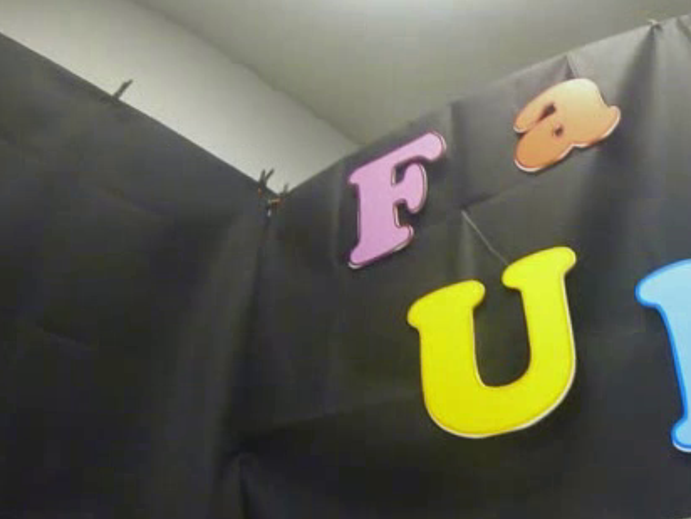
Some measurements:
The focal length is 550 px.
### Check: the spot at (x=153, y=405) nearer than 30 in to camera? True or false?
False

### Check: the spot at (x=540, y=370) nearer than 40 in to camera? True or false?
True

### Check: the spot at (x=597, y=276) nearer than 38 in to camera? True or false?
True

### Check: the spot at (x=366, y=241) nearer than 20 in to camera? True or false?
False

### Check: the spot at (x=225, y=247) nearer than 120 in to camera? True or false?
True

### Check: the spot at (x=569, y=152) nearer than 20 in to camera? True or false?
False

